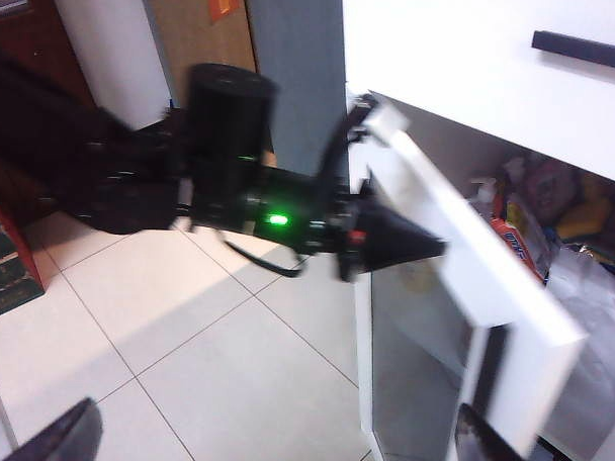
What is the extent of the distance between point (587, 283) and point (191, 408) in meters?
0.97

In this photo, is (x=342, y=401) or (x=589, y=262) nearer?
(x=589, y=262)

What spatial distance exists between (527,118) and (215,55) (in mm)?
1594

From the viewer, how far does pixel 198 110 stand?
297 millimetres

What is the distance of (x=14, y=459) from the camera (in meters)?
0.08

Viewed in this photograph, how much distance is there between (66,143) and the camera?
28.9cm

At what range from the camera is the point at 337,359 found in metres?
1.30

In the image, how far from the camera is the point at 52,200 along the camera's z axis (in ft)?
1.01

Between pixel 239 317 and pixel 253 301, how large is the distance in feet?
0.24

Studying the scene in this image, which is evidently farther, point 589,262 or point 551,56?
point 589,262

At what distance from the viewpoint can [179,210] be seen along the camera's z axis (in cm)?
32.7

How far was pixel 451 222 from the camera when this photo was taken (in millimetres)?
369

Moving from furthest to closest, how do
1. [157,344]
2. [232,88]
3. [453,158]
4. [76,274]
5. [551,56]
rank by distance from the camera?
[76,274] → [157,344] → [453,158] → [551,56] → [232,88]

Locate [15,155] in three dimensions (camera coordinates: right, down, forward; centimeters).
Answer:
(-18.0, -4.6, 28.8)

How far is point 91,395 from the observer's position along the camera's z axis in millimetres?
1253

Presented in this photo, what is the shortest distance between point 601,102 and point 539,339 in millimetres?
192

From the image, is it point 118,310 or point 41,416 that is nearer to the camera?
point 41,416

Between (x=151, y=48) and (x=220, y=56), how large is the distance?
395 mm

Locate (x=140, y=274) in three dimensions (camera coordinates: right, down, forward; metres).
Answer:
(-0.581, 0.153, 1.610)

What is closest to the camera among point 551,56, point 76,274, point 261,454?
point 551,56

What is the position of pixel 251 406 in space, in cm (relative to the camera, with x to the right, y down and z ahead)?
(-14.7, 46.2, 120.7)

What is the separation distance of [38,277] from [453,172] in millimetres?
1434

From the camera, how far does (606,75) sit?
0.33 m
